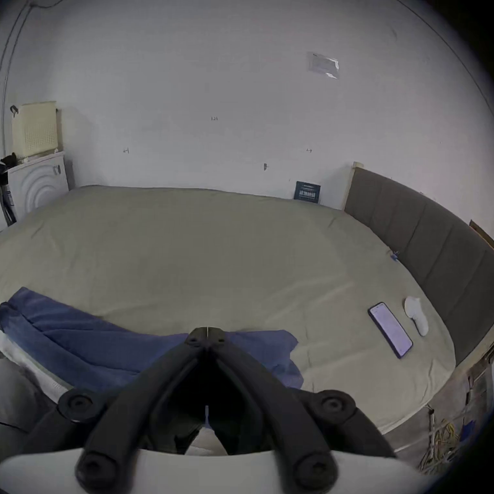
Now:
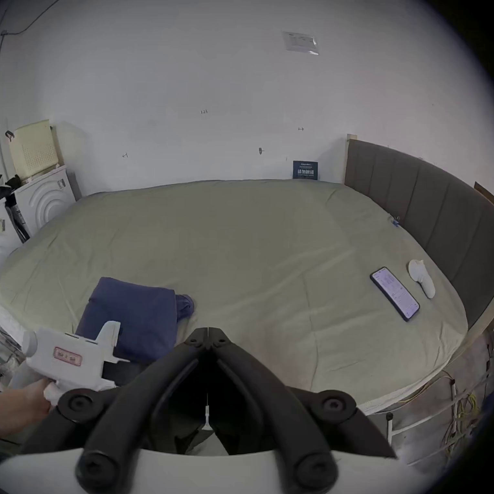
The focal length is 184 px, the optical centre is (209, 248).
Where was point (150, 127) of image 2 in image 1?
[156, 126]
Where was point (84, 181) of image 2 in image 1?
[81, 171]
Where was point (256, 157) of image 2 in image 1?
[259, 172]
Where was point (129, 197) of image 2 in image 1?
[124, 195]
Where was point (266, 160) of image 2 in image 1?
[269, 176]
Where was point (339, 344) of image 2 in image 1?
[334, 380]
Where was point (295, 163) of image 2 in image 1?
[298, 183]
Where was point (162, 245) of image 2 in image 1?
[154, 254]
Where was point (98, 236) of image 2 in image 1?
[86, 233]
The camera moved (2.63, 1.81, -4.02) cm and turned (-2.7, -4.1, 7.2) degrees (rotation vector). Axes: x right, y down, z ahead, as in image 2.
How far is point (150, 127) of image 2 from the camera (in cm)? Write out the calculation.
Same point in image 1: (156, 126)
Lens distortion: too large to triangulate
Depth ~ 105.2 cm
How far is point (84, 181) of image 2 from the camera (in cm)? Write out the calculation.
Same point in image 1: (81, 171)
Lens distortion: too large to triangulate
Depth ~ 136.3 cm
